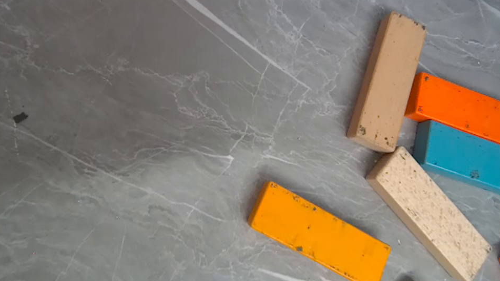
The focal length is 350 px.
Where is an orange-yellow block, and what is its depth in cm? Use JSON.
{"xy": [286, 218], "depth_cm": 20.8}
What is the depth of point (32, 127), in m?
0.202
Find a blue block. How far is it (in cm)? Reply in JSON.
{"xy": [450, 152], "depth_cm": 23.5}
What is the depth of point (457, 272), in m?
0.226
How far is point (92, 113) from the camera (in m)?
0.210
